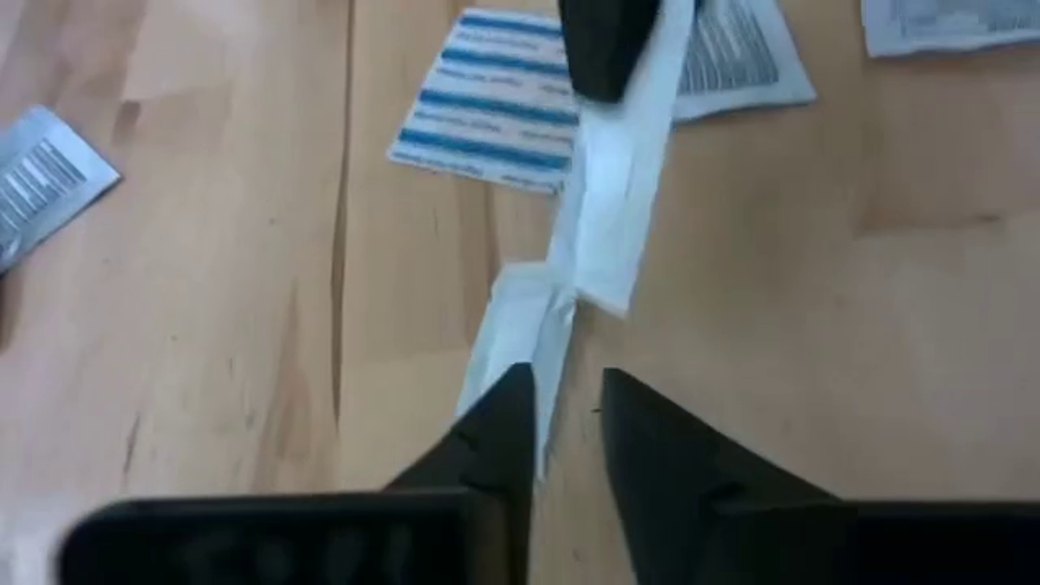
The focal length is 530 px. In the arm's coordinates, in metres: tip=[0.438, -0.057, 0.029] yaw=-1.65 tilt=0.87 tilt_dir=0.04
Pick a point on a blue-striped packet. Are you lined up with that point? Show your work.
Blue-striped packet: pixel (56, 176)
Spot straight below the gripper: (576, 404)
Gap right in the image: about -0.165 m
Gap up in the image: about 0.080 m
Image right, in the arm's axes = (cos(yaw), sin(yaw)) = (cos(-1.65), sin(-1.65)) = (-0.079, -0.997)
Image up, in the arm's axes = (-sin(yaw), cos(yaw)) = (0.997, -0.079)
Move = gap right * image right + gap up * image up = -0.165 * (-0.079, -0.997) + 0.080 * (0.997, -0.079) = (0.093, 0.158) m
New position = tip + move = (0.438, -0.057) + (0.093, 0.158) = (0.531, 0.101) m
Distance to move = sqrt(0.093^2 + 0.158^2) = 0.183 m
Lined up (within 0.02 m)? 0.183 >= 0.02, so no
